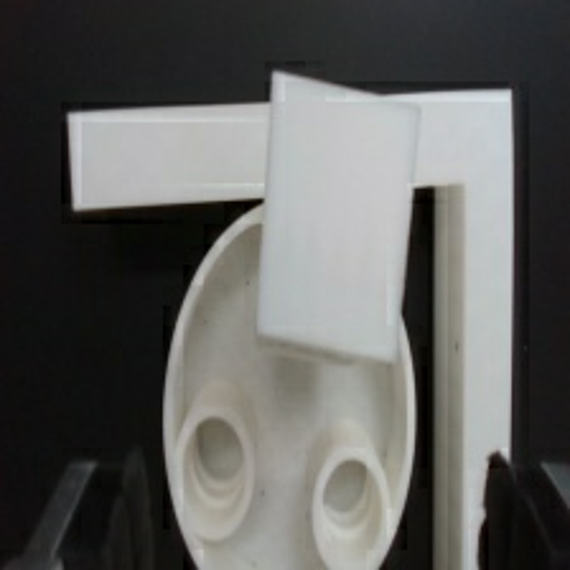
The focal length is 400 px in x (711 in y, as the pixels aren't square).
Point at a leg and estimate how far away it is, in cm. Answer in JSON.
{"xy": [337, 217], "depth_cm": 9.6}
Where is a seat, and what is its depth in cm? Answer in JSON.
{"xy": [459, 153], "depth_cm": 15.7}
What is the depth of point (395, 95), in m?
0.18
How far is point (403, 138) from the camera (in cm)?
9.6
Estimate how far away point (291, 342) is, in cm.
9.7
